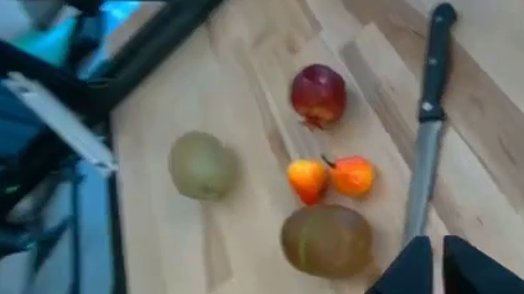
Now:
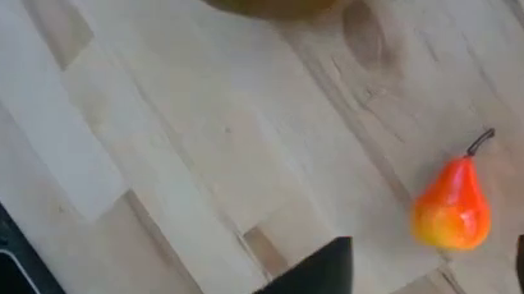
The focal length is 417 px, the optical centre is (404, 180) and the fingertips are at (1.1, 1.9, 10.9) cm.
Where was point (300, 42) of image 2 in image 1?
[342, 291]
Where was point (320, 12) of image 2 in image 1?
[351, 275]
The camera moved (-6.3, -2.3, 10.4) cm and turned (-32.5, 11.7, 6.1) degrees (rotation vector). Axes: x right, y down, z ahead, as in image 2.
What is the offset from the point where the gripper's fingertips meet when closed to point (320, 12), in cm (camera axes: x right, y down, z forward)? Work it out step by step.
Match in image 1: (351, 275)
Lens distortion: small
Without the rotation = (351, 275) rotated by (32.5, -11.7, -6.1) degrees = (253, 40)
Shift in x = 253 - 320 = -67 px
Pixels from centre = 253 - 404 = -151 px
Depth = (focal length * move right - pixels from centre * move ahead) / shift = (417 * (-6.3) - (-151) * 10.4) / (-67) = (-2627.1 - (-1570.4)) / (-67) = -1056.7 / (-67) = 15.8 cm
Right of the camera = (x - centre x) * depth / focal length = (320 - 404) * 15.8 / 417 = -3.2 cm
Down from the camera = (y - centre y) * depth / focal length = (12 - 180) * 15.8 / 417 = -6.4 cm
Offset = (right, down, depth) - fingertips = (-3.2, -6.4, 15.8) - (1.1, 1.9, 10.9) = (-4.3, -8.3, 4.9) cm
Between the fingers? no
